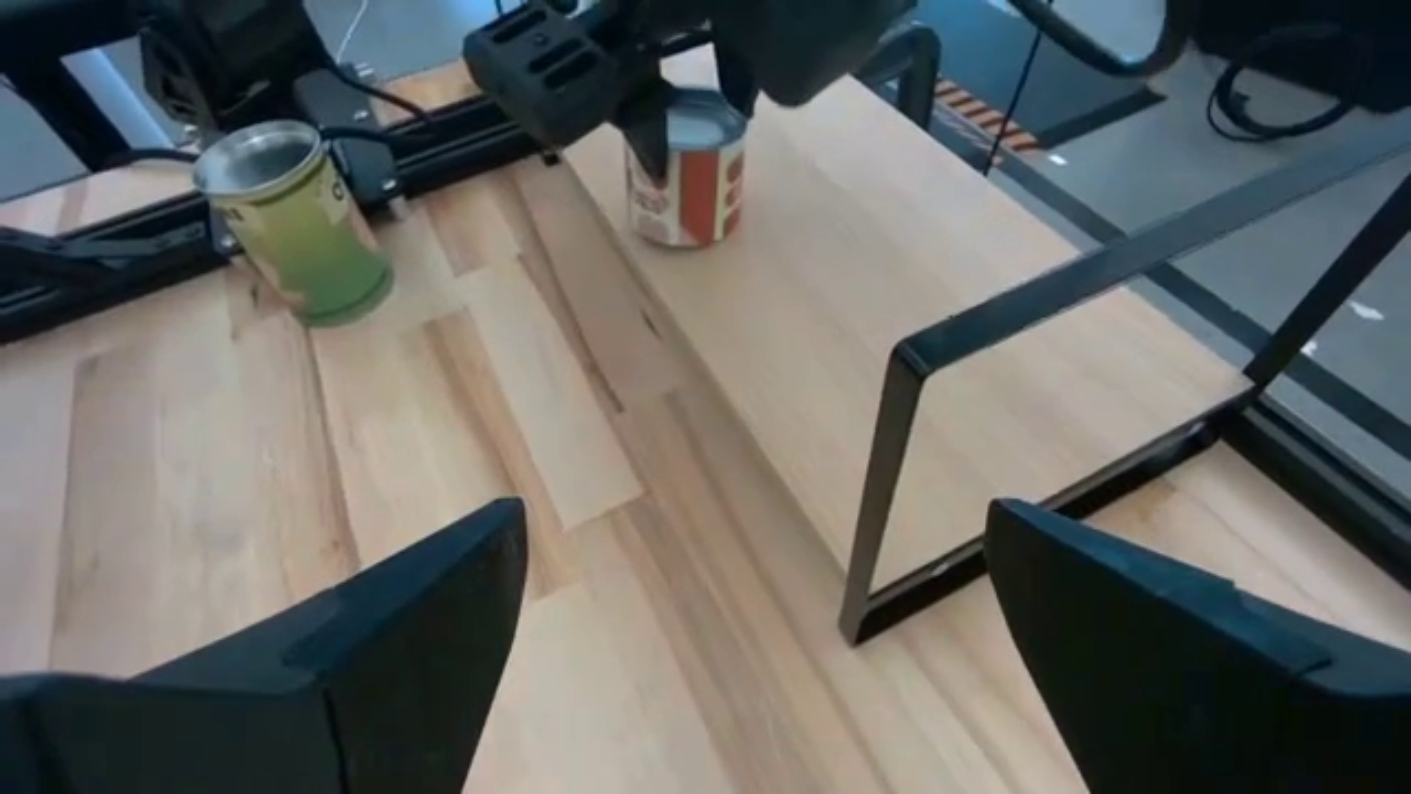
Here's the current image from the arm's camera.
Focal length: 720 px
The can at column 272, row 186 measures 0.06 m across.
